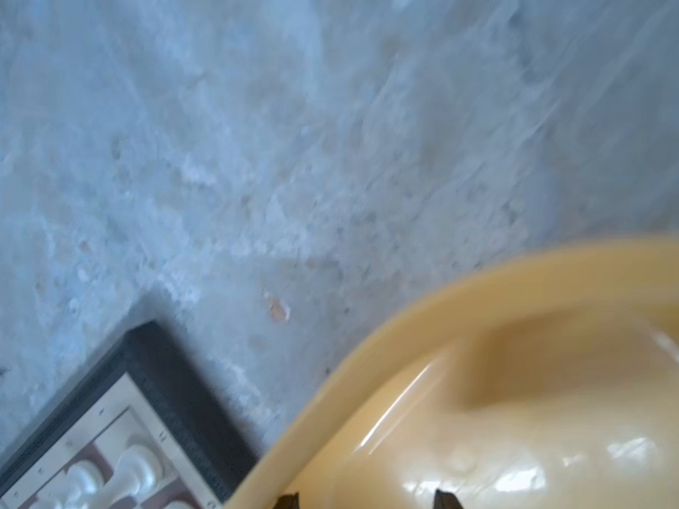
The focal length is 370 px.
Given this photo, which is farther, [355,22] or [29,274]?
[29,274]

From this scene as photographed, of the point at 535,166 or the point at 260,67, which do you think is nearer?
the point at 535,166

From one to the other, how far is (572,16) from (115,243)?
0.164 meters

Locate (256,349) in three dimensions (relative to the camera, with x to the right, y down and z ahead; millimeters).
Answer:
(-31, 34, 138)

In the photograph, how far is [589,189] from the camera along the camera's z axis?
0.091m

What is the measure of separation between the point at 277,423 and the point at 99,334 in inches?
3.57

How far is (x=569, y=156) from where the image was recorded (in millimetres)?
92

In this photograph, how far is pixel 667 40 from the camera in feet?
0.272

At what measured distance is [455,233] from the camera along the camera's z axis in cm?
10.5

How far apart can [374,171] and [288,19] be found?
4.7 centimetres

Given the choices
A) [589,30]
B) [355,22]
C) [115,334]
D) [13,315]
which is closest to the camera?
[589,30]

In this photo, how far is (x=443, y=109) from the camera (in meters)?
0.103

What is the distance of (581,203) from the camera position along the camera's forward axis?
0.303 feet

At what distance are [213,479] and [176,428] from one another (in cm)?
2.2

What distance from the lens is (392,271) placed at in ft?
0.373

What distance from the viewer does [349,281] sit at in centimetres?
12.0

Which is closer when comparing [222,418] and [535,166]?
[535,166]

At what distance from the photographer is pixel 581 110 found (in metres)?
0.090

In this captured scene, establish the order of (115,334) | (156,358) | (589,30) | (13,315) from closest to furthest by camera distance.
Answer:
1. (589,30)
2. (156,358)
3. (115,334)
4. (13,315)

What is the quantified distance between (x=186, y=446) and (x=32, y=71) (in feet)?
0.472

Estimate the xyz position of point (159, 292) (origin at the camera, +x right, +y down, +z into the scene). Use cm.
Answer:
(-7.0, 1.5, 15.1)

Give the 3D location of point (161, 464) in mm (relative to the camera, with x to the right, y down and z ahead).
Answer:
(-69, 77, 142)

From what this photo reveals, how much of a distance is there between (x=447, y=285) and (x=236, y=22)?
96 mm
